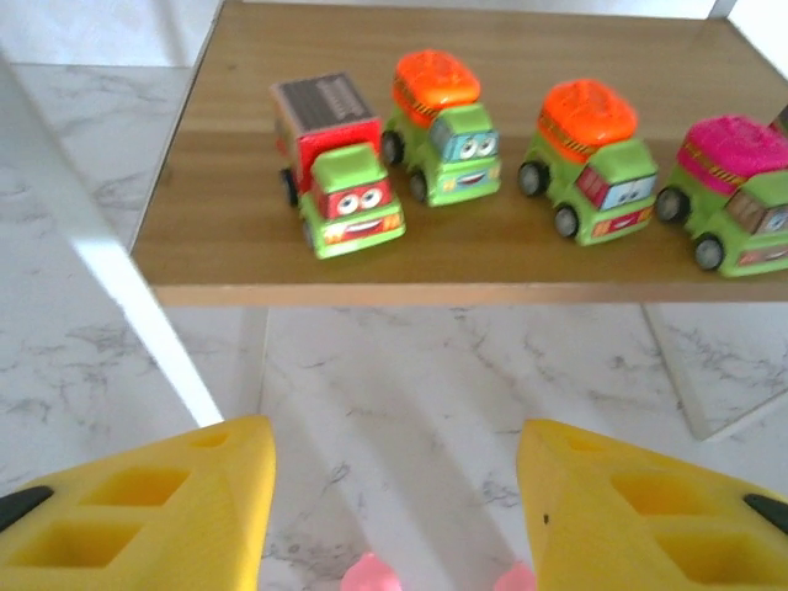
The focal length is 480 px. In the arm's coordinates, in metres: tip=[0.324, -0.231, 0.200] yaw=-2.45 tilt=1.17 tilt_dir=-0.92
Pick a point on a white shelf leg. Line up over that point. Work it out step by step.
White shelf leg: at (31, 148)
Where the gripper would land: (367, 566)
Offset right in the picture ~ -0.079 m
Offset up in the picture ~ 0.049 m
Picture right, in the arm's axes = (cos(yaw), sin(yaw)) = (cos(-2.45), sin(-2.45)) = (-0.770, -0.638)
Picture up, in the arm's axes = (-sin(yaw), cos(yaw)) = (0.638, -0.770)
Move = offset right * picture right + offset up * picture up = -0.079 * (-0.770, -0.638) + 0.049 * (0.638, -0.770) = (0.092, 0.013) m
Goal = tip + move = (0.324, -0.231) + (0.092, 0.013) = (0.416, -0.218) m
Length of the move = sqrt(0.092**2 + 0.013**2) = 0.093 m
Lined up to begin with (within 0.02 m)? 0.093 >= 0.02, so no
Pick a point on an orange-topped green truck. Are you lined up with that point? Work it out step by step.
Orange-topped green truck: at (441, 134)
Where the gripper would land: (367, 566)
Offset right in the picture ~ 0.014 m
Offset up in the picture ~ 0.103 m
Picture right, in the arm's axes = (cos(yaw), sin(yaw)) = (cos(-2.45), sin(-2.45)) = (-0.770, -0.638)
Picture up, in the arm's axes = (-sin(yaw), cos(yaw)) = (0.638, -0.770)
Move = offset right * picture right + offset up * picture up = 0.014 * (-0.770, -0.638) + 0.103 * (0.638, -0.770) = (0.055, -0.088) m
Goal = tip + move = (0.324, -0.231) + (0.055, -0.088) = (0.379, -0.319) m
Length of the move = sqrt(0.055**2 + (-0.088)**2) = 0.104 m
Lined up (within 0.02 m)? 0.104 >= 0.02, so no
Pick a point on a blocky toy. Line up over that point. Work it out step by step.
Blocky toy: at (335, 177)
Where the gripper would land: (367, 566)
Offset right in the picture ~ -0.019 m
Offset up in the picture ~ 0.076 m
Picture right, in the arm's axes = (cos(yaw), sin(yaw)) = (cos(-2.45), sin(-2.45)) = (-0.770, -0.638)
Picture up, in the arm's axes = (-sin(yaw), cos(yaw)) = (0.638, -0.770)
Move = offset right * picture right + offset up * picture up = -0.019 * (-0.770, -0.638) + 0.076 * (0.638, -0.770) = (0.063, -0.046) m
Goal = tip + move = (0.324, -0.231) + (0.063, -0.046) = (0.387, -0.277) m
Length of the move = sqrt(0.063**2 + (-0.046)**2) = 0.078 m
Lined up to begin with (within 0.02 m)? 0.078 >= 0.02, so no
